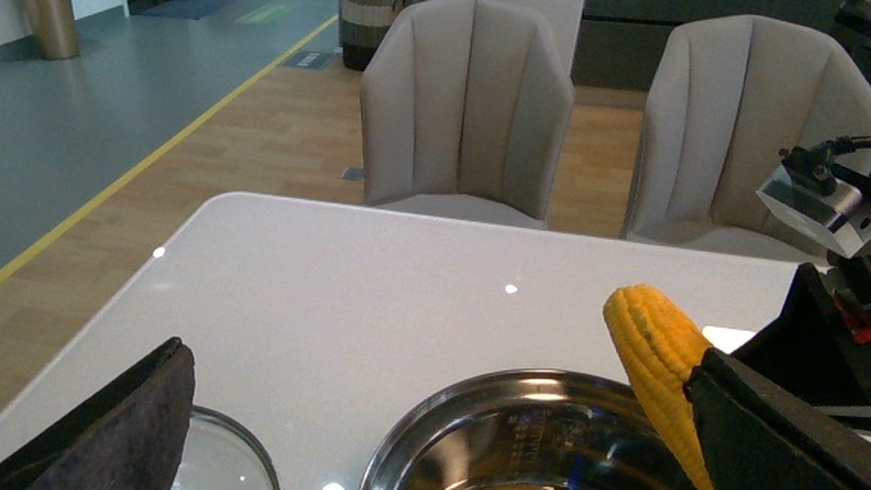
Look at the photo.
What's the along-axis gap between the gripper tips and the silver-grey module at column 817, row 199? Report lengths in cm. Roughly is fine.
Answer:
About 14 centimeters along the axis.
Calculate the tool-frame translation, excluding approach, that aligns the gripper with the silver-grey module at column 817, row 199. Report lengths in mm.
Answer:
You'd move 167 millimeters right and 39 millimeters down.
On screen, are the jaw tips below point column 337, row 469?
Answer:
No.
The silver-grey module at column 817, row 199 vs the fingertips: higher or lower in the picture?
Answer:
In the picture, the silver-grey module at column 817, row 199 appears higher than the fingertips.
